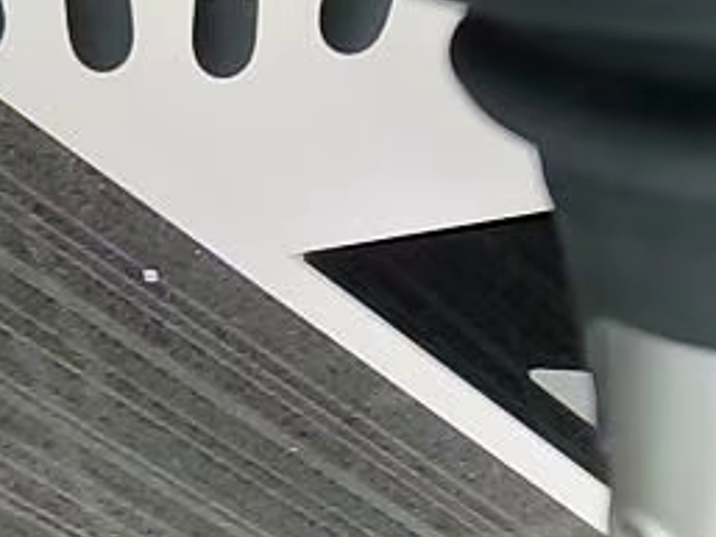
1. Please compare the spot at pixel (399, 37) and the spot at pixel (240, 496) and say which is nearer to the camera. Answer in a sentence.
For the spot at pixel (399, 37) versus the spot at pixel (240, 496), closer to the camera is the spot at pixel (399, 37).
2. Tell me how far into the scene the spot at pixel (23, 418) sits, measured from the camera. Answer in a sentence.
The spot at pixel (23, 418) appears at a camera distance of 62.8 cm.
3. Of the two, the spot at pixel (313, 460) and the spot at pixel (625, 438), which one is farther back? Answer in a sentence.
Between the spot at pixel (313, 460) and the spot at pixel (625, 438), the more distant from the lens is the spot at pixel (313, 460).
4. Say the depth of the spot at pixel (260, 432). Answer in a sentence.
The spot at pixel (260, 432) lies at roughly 72.7 cm from the camera.
